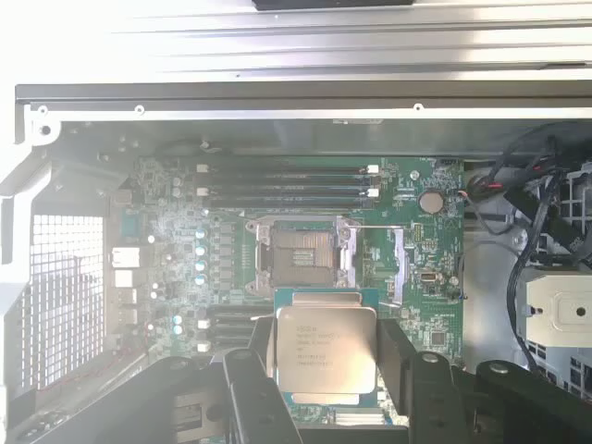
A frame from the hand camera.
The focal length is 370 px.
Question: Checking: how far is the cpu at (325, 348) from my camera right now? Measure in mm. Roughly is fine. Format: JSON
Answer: {"value_mm": 139}

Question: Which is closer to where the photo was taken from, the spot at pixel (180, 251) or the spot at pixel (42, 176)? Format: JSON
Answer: {"value": "spot at pixel (42, 176)"}

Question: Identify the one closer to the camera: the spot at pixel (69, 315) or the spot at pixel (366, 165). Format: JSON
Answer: {"value": "spot at pixel (69, 315)"}

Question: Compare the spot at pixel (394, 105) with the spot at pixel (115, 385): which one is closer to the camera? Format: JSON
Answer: {"value": "spot at pixel (394, 105)"}

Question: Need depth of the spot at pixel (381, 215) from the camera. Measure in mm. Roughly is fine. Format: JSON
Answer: {"value_mm": 325}

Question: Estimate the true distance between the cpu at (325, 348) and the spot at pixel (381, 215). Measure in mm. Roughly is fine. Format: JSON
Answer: {"value_mm": 205}

